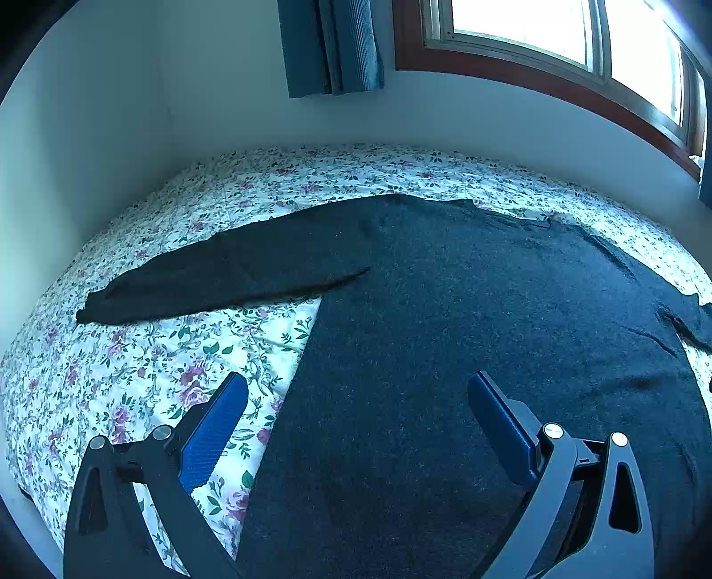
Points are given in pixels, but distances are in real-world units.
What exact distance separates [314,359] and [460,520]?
161 mm

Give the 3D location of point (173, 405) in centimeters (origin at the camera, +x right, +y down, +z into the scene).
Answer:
(-15.0, 8.9, 17.7)

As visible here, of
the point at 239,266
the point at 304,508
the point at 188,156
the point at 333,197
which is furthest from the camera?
the point at 188,156

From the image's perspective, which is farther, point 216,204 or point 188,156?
point 188,156

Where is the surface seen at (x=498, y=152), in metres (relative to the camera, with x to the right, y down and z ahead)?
(0.391, -0.394, 0.595)

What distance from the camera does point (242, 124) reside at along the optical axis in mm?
704

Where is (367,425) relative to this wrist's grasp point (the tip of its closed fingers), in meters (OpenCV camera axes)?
(0.009, 0.051, 0.039)

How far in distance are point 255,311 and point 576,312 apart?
34.8cm

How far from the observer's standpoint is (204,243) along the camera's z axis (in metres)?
0.35

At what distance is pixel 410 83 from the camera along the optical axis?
54.0 centimetres

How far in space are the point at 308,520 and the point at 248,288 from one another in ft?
0.75

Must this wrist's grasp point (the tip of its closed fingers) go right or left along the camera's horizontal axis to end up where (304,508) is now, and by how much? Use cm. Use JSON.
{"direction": "left", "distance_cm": 3.0}

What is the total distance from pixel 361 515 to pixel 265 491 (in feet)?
0.20

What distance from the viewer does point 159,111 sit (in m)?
0.63

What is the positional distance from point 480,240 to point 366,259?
0.16 meters

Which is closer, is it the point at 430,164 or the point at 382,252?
the point at 382,252

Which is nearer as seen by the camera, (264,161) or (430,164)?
(430,164)

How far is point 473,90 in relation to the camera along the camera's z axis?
50.3 centimetres

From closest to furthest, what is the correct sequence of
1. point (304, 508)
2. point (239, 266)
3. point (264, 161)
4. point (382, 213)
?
point (304, 508) < point (239, 266) < point (382, 213) < point (264, 161)

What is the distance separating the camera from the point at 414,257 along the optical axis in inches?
12.01

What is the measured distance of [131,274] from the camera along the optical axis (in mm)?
315

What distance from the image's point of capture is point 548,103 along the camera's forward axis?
44.7 centimetres

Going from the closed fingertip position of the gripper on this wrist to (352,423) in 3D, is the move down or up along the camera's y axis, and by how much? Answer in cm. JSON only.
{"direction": "down", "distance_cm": 5.0}

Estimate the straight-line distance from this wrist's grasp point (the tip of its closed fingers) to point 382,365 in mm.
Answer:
82

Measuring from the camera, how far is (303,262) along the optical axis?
0.993 feet

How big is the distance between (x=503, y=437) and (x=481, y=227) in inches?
13.46

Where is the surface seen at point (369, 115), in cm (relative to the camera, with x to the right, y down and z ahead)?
(3.9, -49.8, 62.6)
